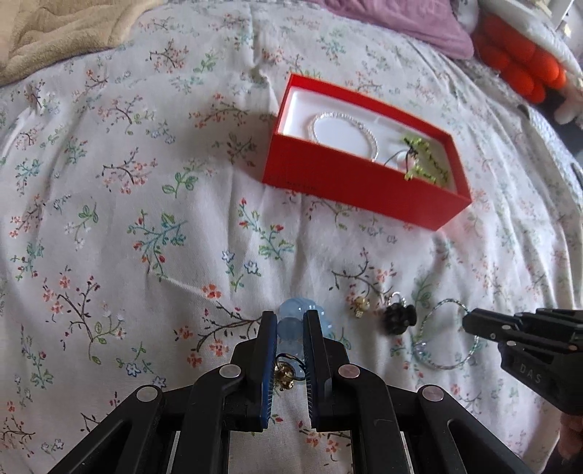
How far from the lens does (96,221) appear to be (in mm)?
165

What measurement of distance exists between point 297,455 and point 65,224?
0.806 feet

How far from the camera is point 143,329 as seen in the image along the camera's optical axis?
14.4 cm

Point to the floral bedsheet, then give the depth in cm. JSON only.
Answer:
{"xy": [128, 204], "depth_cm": 17.5}

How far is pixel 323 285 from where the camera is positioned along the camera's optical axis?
7.41 inches

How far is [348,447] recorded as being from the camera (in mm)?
140

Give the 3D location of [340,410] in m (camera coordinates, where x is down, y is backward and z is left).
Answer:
(0.048, -0.065, -0.014)

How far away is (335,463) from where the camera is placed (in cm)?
13.2

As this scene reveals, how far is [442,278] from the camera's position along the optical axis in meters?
0.214

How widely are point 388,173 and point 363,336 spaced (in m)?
0.122

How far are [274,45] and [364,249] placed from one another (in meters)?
0.304

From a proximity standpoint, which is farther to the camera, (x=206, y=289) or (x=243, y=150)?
(x=243, y=150)

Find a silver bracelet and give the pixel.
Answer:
[343,126]

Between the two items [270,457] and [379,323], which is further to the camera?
[379,323]

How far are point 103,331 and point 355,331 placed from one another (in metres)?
0.176

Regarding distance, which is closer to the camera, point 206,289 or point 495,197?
point 206,289

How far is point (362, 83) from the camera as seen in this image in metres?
0.319

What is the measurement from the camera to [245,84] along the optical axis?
0.257 metres

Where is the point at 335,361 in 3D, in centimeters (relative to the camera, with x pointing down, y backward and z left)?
(4.0, -8.4, -1.5)
